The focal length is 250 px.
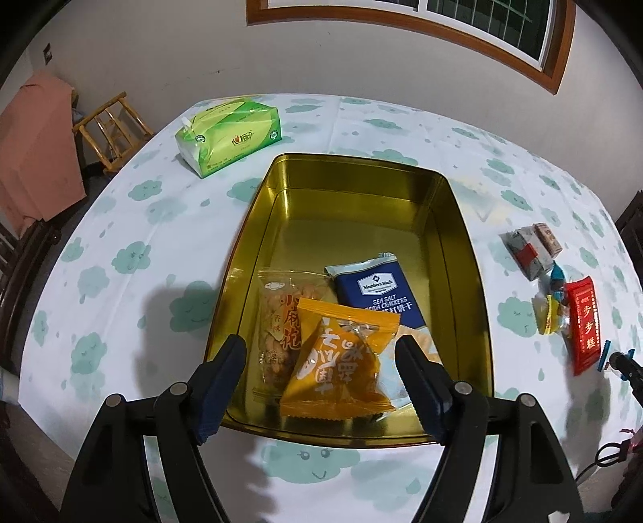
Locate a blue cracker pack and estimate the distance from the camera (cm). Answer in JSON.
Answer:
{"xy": [378, 294], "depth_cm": 18.0}

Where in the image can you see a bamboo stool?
(113, 129)

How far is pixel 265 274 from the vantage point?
0.197 m

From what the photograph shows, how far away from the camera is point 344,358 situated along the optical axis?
135mm

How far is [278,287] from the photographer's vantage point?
0.182 metres

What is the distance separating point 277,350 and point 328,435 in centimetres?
6.9

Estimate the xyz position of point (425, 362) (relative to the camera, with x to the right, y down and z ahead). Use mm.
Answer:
(40, 34, 84)

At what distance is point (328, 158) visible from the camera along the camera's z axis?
0.225m

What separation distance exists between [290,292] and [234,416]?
0.328ft

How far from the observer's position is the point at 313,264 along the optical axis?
0.214 m

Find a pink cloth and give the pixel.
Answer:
(36, 149)

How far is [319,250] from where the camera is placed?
22.2 centimetres

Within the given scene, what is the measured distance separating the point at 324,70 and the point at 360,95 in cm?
21.2

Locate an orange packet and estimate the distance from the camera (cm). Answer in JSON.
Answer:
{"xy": [342, 362], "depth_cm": 13.5}

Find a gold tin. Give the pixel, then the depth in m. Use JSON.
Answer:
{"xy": [462, 225], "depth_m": 0.180}

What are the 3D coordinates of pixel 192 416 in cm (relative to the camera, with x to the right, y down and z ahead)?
(-4.0, 4.5, 6.1)

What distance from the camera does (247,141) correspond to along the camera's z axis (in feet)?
0.932

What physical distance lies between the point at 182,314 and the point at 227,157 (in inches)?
8.15

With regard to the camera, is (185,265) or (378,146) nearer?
(185,265)

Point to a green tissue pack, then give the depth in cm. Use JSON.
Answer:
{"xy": [229, 135], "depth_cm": 26.7}

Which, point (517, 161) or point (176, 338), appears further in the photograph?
point (517, 161)

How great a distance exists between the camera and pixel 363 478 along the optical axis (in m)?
0.125

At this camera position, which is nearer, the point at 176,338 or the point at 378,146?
the point at 176,338
